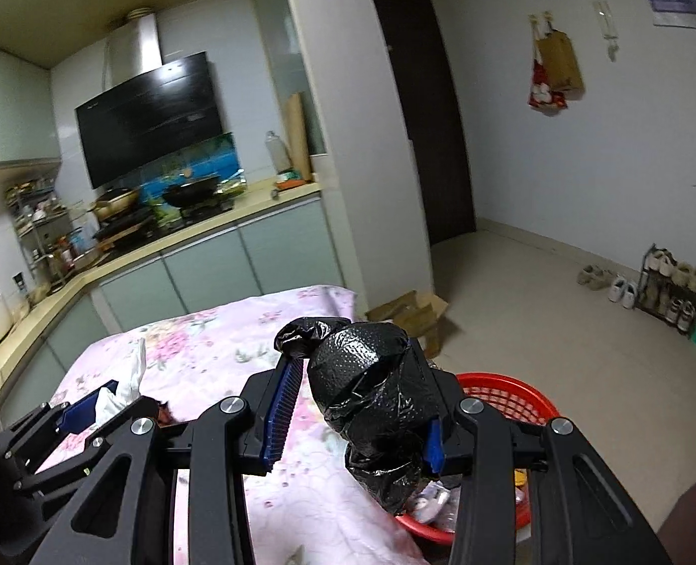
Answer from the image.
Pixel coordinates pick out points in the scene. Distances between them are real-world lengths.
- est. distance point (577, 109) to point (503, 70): 0.59 metres
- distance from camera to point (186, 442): 0.07 metres
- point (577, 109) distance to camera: 1.16 metres
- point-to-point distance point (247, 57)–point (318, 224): 1.15 metres
